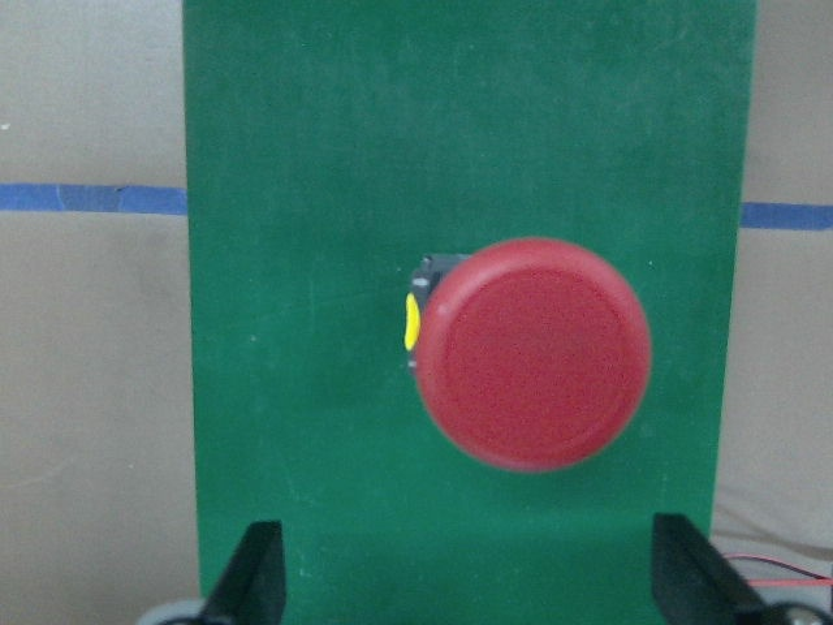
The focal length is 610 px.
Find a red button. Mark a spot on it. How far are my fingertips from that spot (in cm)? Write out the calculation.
Where the fingertips would meet: pixel (463, 530), depth ≈ 16.0 cm
Red button: pixel (534, 353), depth ≈ 13.8 cm
Forward = object depth - fingertip depth = 13.8 - 16.0 = -2.2 cm
Right of the fingertips ≈ 1.4 cm
Down from the fingertips ≈ -4.8 cm
Distance = sqrt(forward^2 + right^2 + down^2) = sqrt((-2.2)^2 + 1.4^2 + (-4.8)^2) = 5.5 cm
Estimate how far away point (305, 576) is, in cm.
17.6
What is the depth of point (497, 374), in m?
0.138
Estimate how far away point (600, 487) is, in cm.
17.5
